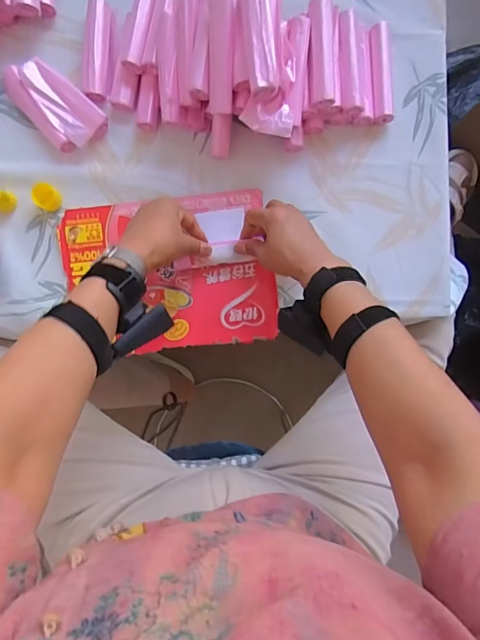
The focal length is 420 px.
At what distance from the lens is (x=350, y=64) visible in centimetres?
53.5

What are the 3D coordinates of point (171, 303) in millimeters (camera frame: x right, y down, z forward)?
(-93, -23, 572)

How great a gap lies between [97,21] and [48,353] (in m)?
0.470

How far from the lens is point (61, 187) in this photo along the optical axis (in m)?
0.570

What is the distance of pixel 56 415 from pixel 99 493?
23.4 centimetres

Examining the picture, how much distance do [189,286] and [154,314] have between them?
0.141m

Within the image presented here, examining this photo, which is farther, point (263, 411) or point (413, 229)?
point (263, 411)

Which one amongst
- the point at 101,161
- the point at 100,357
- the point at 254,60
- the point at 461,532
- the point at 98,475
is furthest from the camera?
the point at 101,161

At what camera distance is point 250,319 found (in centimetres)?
57.5

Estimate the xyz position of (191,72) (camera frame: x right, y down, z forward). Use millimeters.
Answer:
(-58, -294, 503)

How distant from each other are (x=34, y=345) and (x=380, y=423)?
0.285m

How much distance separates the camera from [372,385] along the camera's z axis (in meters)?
0.359

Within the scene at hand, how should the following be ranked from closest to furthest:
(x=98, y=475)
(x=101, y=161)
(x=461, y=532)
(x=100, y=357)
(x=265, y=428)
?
(x=461, y=532)
(x=100, y=357)
(x=98, y=475)
(x=101, y=161)
(x=265, y=428)

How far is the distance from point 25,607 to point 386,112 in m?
0.624

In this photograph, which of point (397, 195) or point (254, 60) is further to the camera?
point (397, 195)

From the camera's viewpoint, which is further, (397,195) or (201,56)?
(397,195)

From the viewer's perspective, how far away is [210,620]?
0.232 m

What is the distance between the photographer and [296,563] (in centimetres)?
26.8

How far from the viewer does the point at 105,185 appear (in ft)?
1.863

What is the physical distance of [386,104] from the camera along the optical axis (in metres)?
0.561

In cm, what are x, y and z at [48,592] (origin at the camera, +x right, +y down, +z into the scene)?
(-11.1, 15.8, 24.5)

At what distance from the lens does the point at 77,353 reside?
346 mm

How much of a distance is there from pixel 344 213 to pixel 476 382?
75.8 centimetres
